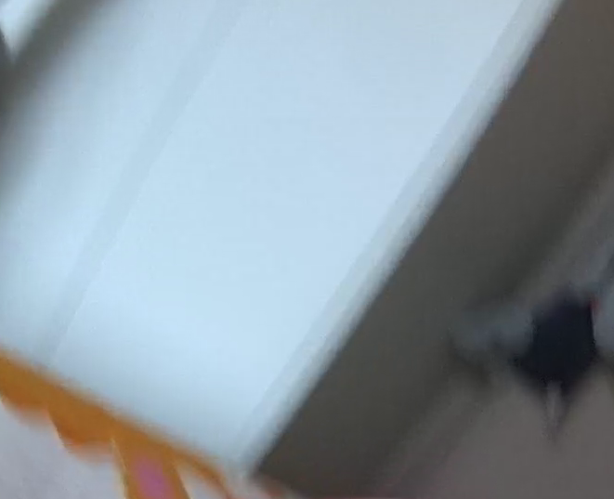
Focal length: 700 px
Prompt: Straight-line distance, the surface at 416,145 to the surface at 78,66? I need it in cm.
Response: 58.6 centimeters.

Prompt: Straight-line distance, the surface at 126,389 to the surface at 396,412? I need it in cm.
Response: 41.8 centimeters.

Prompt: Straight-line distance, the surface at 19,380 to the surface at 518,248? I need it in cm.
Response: 83.8 centimeters.

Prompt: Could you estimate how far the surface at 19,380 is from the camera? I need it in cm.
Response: 38.4 centimeters.

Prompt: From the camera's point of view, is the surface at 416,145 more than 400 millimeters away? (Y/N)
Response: Y.

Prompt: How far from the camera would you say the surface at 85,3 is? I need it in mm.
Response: 1063 millimeters.

